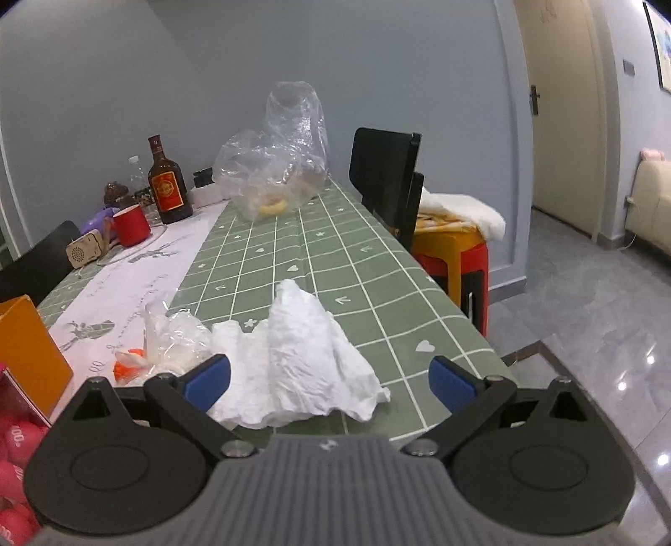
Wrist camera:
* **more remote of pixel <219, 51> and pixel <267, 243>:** Pixel <219, 51>.
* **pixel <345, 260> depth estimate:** 0.387 meters.
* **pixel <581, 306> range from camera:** 1.181 meters.
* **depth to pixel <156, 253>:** 0.571 meters.
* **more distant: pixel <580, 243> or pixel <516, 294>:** Pixel <580, 243>.
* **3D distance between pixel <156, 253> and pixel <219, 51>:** 0.656 meters.
